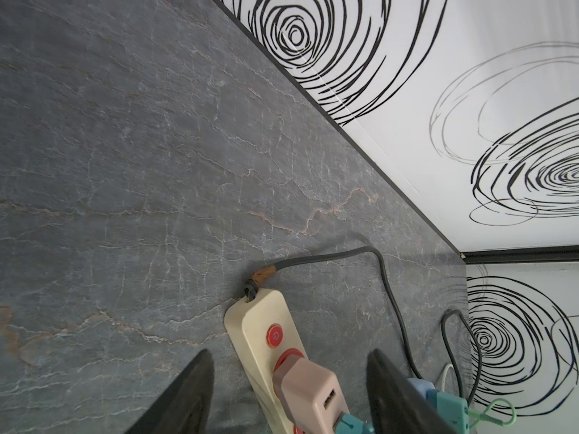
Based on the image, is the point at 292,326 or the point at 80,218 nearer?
the point at 80,218

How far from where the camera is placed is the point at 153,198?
183 mm

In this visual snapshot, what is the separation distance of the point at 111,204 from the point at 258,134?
149 mm

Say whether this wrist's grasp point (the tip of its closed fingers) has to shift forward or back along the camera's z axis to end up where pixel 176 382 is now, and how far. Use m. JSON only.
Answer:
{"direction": "back", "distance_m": 0.020}

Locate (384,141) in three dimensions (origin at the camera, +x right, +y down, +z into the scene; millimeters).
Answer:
(166, -124, 425)

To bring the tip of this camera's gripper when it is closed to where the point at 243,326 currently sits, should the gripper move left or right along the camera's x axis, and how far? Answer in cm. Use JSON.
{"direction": "left", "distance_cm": 3.6}

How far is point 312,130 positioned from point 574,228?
659 mm

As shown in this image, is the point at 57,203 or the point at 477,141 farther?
the point at 477,141

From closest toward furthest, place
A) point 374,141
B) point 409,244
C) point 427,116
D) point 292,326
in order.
point 292,326 < point 427,116 < point 374,141 < point 409,244

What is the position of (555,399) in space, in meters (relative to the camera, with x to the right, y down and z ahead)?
(0.594, 0.381, 0.531)

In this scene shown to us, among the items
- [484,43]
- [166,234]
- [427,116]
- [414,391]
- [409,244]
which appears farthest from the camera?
[409,244]

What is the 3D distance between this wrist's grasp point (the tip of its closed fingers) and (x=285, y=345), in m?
0.122

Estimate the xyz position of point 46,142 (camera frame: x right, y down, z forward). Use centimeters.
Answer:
(-14.7, -4.2, 14.9)

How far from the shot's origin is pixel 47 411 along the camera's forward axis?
0.131 meters

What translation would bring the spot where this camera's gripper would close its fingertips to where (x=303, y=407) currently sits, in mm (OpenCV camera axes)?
(8, 66, 63)

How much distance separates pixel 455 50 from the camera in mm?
289

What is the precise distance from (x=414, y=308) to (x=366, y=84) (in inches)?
14.52

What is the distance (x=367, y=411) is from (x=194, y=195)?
328 millimetres

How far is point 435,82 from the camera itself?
12.79 inches

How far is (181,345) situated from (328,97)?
0.350m

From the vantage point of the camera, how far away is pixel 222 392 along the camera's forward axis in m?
0.193

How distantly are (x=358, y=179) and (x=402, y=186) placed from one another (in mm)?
192

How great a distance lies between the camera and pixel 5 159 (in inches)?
5.36

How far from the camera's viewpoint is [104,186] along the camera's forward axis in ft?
0.538

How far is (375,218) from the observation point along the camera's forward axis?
0.398 m

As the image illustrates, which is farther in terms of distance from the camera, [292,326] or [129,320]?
[292,326]

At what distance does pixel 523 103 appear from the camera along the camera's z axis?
1.076 feet
